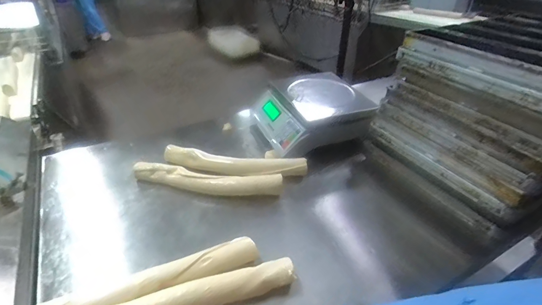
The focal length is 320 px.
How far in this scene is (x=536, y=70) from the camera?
52.6cm

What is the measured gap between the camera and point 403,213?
821mm

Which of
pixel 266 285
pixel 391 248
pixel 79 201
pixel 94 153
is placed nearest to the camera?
pixel 266 285

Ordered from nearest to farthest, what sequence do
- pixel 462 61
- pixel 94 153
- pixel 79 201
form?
pixel 462 61
pixel 79 201
pixel 94 153

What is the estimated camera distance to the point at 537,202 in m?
0.569

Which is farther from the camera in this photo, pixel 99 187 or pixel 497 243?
pixel 99 187

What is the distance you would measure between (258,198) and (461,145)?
1.496 ft

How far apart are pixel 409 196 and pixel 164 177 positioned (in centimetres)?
61.6

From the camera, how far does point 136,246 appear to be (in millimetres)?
648

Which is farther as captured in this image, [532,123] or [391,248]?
[391,248]

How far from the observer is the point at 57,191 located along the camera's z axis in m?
0.775

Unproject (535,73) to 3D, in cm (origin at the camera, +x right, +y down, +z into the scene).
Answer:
(43.6, -12.9, 52.8)

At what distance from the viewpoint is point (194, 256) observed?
0.572 m

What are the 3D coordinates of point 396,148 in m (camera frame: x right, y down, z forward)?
(0.315, -0.009, 0.806)

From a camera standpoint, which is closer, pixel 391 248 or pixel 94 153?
pixel 391 248

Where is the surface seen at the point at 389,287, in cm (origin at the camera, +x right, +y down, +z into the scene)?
(30.8, 35.0, 83.3)

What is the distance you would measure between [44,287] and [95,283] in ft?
0.292

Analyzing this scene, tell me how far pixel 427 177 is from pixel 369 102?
0.290m

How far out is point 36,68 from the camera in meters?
1.470

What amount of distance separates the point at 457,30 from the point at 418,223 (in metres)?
0.464

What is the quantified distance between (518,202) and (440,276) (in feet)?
0.952

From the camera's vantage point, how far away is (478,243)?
0.695 m

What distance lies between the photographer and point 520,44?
60.2cm
